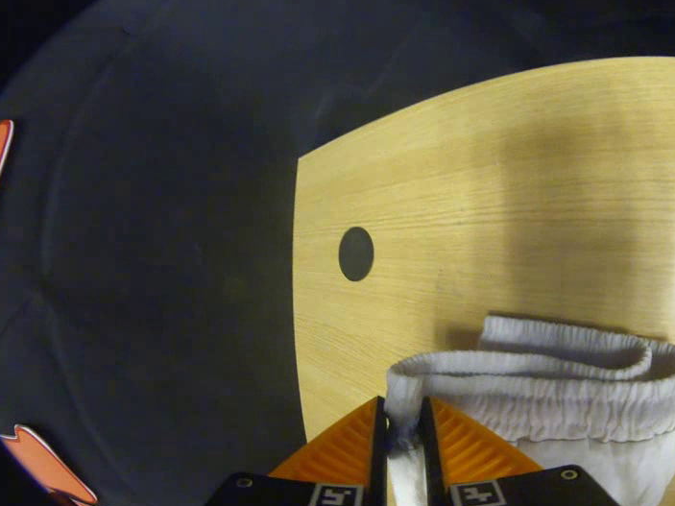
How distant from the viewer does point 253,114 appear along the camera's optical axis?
362 mm

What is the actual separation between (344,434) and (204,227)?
0.31 metres

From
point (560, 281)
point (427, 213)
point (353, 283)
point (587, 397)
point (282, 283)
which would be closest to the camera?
point (587, 397)

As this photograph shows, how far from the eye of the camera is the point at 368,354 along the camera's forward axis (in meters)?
0.28

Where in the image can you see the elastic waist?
(535, 367)

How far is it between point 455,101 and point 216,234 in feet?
0.97

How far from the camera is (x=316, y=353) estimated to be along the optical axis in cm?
36.0

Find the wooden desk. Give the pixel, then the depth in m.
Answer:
(565, 169), 0.145 m

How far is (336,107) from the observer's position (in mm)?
405

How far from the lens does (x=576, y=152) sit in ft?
0.45

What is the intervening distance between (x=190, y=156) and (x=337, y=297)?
0.862ft

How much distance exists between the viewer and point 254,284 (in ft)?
1.23

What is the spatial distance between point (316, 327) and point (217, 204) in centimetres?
20.8

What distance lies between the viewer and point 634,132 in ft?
0.34

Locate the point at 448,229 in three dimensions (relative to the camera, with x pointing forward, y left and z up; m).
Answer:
(0.217, -0.082, 0.020)

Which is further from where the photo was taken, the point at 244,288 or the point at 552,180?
the point at 244,288

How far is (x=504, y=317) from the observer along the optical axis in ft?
0.54

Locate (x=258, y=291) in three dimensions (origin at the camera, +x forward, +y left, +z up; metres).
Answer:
(0.378, 0.101, -0.053)

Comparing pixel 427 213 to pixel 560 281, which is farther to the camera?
pixel 427 213
